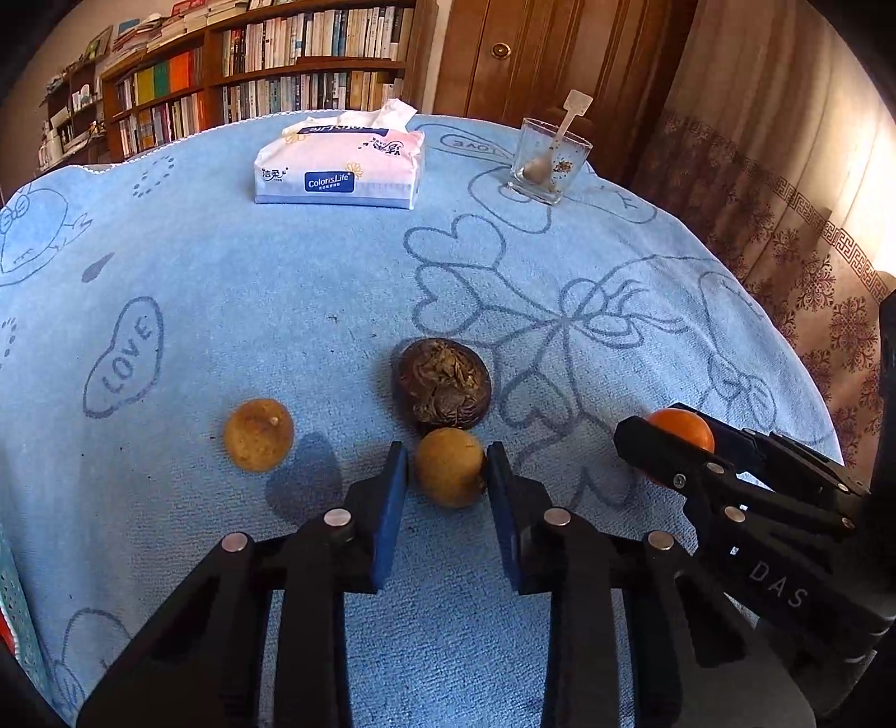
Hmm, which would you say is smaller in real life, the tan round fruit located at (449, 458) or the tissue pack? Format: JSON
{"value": "tan round fruit"}
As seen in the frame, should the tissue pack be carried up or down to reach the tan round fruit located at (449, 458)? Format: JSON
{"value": "down"}
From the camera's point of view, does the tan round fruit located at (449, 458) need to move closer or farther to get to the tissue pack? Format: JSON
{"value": "farther"}
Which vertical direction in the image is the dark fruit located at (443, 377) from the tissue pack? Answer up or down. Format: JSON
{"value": "down"}
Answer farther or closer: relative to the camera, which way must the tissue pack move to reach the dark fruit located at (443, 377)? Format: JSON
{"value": "closer"}
